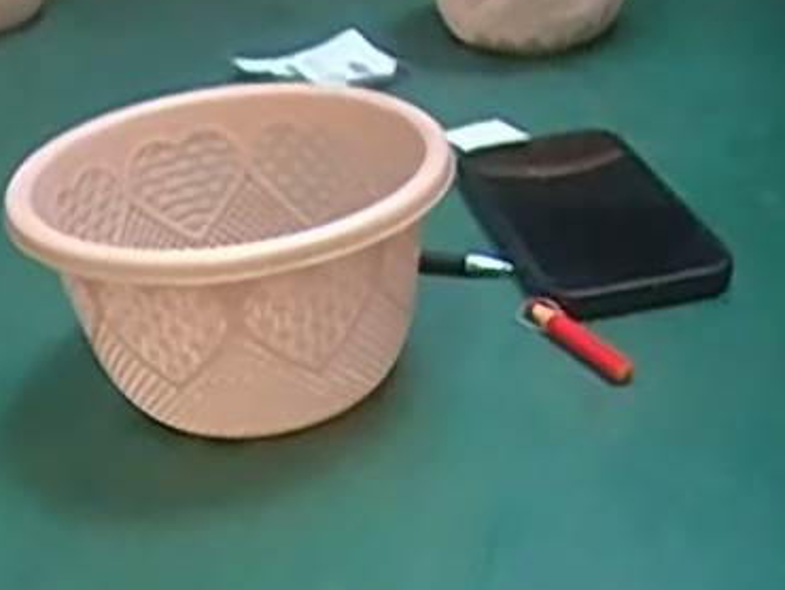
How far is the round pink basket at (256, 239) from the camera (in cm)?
46.3
